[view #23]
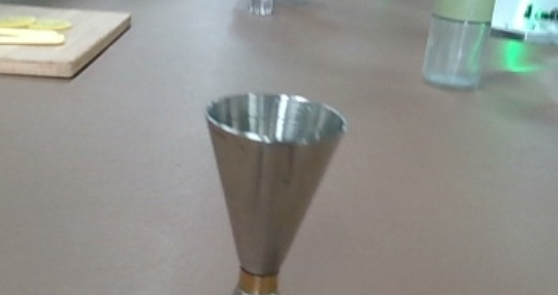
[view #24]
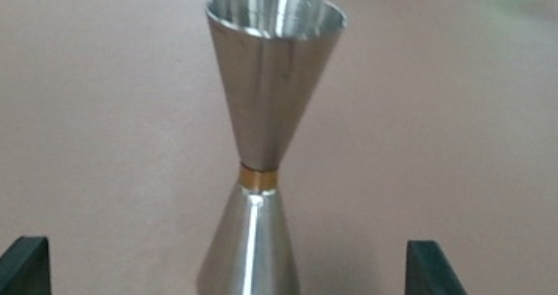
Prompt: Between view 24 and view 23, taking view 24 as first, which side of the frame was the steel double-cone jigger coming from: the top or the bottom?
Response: The top.

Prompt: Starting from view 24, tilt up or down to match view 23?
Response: Up.

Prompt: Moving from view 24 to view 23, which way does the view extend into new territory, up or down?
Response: Up.

